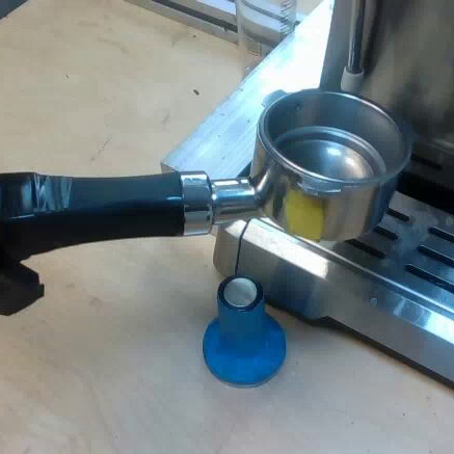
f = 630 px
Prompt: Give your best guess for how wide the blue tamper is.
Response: ~4.8 cm

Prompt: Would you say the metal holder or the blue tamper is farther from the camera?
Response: the blue tamper

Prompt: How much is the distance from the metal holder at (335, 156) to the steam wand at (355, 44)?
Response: ~14.2 cm

